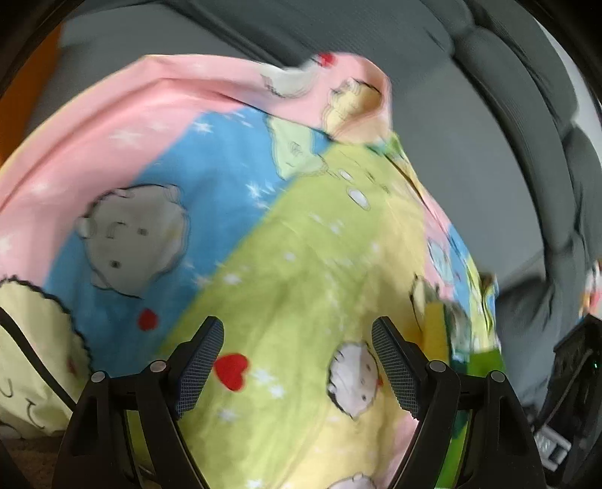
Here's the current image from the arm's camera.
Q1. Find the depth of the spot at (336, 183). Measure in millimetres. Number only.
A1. 294

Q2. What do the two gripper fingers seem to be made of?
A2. They look like black plastic with textured, rubbery pads on the inner faces.

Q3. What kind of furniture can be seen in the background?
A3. It looks like a dark grey padded sofa or couch.

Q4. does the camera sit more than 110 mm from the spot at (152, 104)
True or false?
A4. true

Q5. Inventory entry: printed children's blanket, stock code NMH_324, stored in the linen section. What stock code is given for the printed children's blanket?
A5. NMH_324

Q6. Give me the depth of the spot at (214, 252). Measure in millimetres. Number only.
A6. 169

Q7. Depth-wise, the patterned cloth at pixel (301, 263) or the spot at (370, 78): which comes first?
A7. patterned cloth at pixel (301, 263)

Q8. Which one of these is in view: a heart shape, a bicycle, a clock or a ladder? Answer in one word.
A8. Heart

